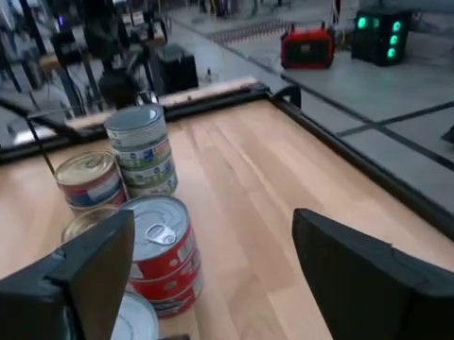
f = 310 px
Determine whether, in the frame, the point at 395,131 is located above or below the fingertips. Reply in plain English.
In the frame, the point at 395,131 is above the fingertips.
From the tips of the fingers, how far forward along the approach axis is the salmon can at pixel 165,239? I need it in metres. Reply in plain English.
Looking down the gripper's axis, the fingertips are behind the salmon can at pixel 165,239 by 0.158m.
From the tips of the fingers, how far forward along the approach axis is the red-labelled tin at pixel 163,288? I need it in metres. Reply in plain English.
Looking down the gripper's axis, the fingertips are behind the red-labelled tin at pixel 163,288 by 0.147m.
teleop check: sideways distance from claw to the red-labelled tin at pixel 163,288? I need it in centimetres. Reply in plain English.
I need to move sideways to line up with the red-labelled tin at pixel 163,288, and the move is 3.5cm left.
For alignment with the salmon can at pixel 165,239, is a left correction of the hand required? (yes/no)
Yes
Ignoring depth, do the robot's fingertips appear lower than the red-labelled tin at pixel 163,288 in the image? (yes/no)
No.
